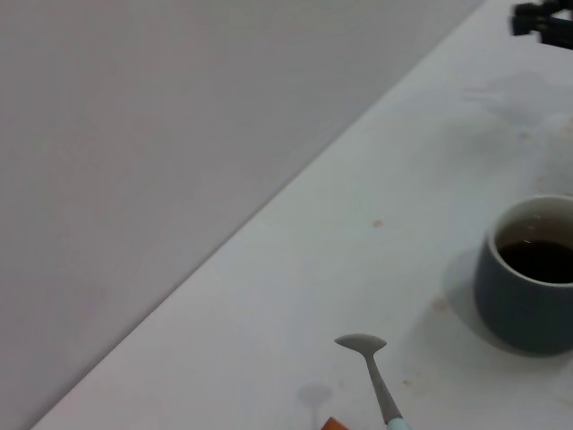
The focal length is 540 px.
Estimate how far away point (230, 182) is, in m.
0.503
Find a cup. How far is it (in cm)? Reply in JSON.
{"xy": [528, 309], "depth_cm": 36.3}
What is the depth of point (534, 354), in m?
0.404
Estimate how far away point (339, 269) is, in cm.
49.0
